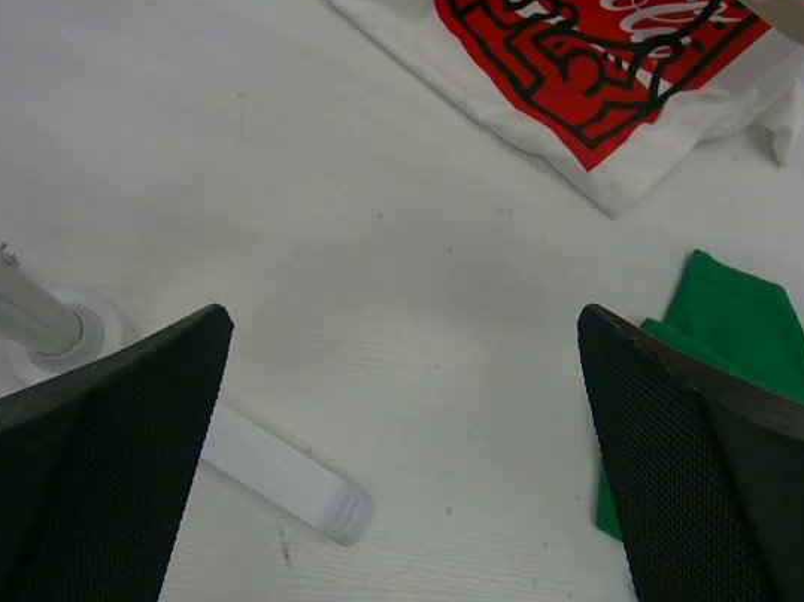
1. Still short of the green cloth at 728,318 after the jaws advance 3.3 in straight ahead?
yes
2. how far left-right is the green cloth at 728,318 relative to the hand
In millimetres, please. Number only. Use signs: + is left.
-235
